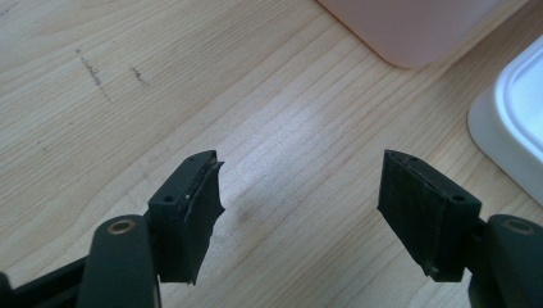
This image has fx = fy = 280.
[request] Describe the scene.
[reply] Two black gripper fingers reach over a light wood-grain surface with a few dark scuff marks. Part of a pale pink object shows at the top, and part of a white object with rounded edges shows at the right.
[request] Estimate depth: the spot at (x=224, y=75).
[reply] 16.0 cm
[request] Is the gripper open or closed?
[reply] Open
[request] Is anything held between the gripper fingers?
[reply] No, nothing is held.
